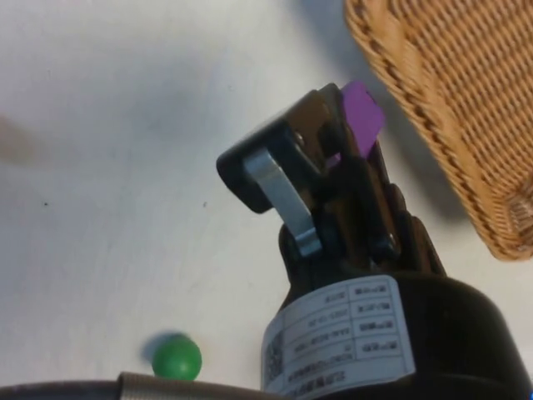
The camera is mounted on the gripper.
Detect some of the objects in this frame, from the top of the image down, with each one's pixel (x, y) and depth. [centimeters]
- brown wicker basket: [460, 71]; 37.2 cm
- green ball: [179, 357]; 44.4 cm

